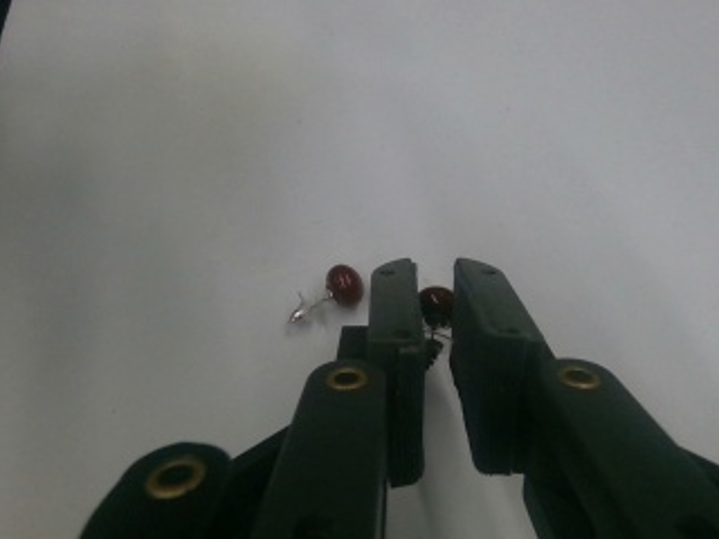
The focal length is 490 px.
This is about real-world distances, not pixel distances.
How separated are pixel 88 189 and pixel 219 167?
0.133 feet

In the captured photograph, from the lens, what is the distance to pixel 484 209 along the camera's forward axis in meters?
0.149

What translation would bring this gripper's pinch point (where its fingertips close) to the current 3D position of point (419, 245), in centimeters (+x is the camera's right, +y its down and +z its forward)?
(0.4, -1.3, 3.0)

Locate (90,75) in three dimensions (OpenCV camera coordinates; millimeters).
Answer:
(-101, -74, 188)

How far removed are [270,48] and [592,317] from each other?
156 millimetres

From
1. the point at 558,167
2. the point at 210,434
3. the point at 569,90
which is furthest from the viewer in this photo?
the point at 569,90

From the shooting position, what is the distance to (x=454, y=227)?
0.146 metres

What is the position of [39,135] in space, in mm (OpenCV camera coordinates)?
(-109, -46, 170)

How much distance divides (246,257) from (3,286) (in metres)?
0.066

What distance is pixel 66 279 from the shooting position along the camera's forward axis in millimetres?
139

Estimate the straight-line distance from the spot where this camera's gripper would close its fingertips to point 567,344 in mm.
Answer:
43

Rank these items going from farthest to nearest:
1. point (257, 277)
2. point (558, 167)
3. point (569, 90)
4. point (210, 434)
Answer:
point (569, 90), point (558, 167), point (257, 277), point (210, 434)

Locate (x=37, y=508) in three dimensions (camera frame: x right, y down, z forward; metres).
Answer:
(-0.069, 0.051, 0.107)

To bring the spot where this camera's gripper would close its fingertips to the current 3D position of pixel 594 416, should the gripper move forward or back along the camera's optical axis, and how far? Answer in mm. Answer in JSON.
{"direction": "back", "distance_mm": 55}

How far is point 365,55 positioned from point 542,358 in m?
0.160

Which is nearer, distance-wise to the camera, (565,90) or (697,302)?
(697,302)

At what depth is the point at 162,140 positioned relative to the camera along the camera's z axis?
168mm

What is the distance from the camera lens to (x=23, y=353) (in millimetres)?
127

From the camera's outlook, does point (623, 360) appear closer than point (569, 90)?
Yes

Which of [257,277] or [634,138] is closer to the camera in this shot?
[257,277]

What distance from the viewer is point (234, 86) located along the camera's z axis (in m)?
0.184

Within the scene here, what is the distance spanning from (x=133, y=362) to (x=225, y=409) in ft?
0.091

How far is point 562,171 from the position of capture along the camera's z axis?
0.517 feet

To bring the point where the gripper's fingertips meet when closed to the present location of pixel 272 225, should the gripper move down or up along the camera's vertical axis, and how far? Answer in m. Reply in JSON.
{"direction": "up", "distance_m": 0.020}

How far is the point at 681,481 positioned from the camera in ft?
0.155

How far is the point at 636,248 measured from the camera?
0.459 feet

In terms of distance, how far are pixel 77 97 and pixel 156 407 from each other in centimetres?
12.7
